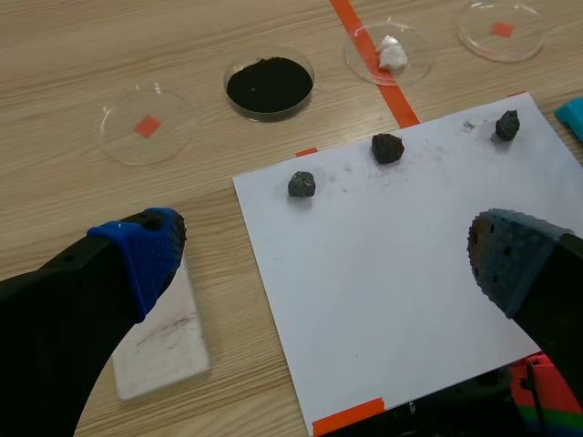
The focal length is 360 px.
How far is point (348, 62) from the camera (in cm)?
37.1
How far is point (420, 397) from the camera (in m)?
0.241
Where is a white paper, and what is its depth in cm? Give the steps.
Pixel: (383, 314)
Edge pixels: (402, 157), (468, 378)
Size in pixels = sqrt((468 - 402)^2 + (378 - 157)^2) = 231 px
True size: about 18.4 cm
Depth = focal length * true size / size in pixels = 360 * 18.4 / 231 = 28.7 cm
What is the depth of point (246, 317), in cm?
26.6
